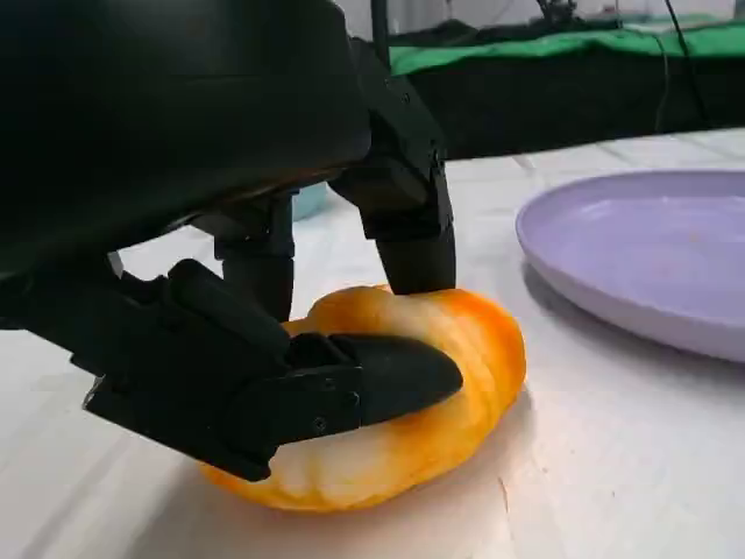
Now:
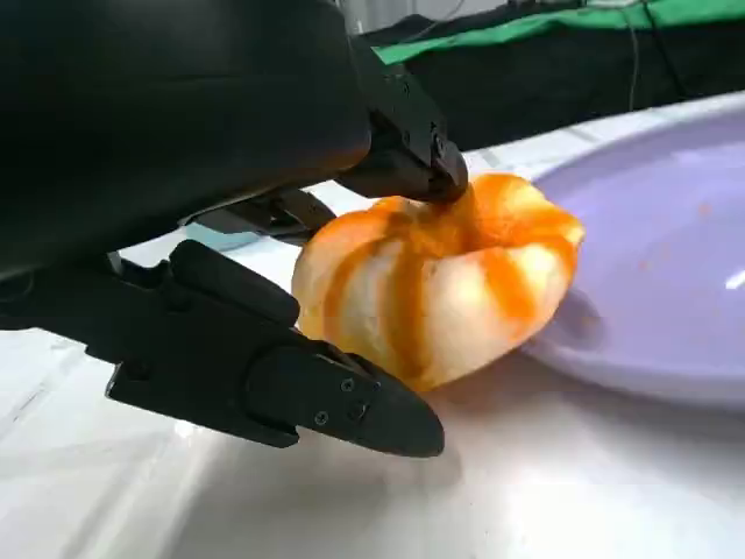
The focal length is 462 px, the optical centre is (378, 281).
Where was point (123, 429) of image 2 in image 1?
hidden
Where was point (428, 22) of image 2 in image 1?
[466, 28]
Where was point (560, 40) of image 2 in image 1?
[596, 60]
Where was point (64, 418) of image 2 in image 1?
hidden
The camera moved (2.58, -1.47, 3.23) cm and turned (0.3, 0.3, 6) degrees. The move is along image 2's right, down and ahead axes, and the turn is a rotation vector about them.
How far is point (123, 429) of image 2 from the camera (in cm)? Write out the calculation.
Match in image 1: hidden, so can't triangulate
Estimated depth ~ 16.8 cm
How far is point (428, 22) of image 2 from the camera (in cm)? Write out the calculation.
Match in image 1: (466, 28)
Lens distortion: small
Corrected for the turn = (466, 28) rotated by (-0.3, -0.3, -6) degrees = (437, 24)
Shift in x = 437 - 428 = 9 px, too small to triangulate
Estimated depth ~ 97.1 cm
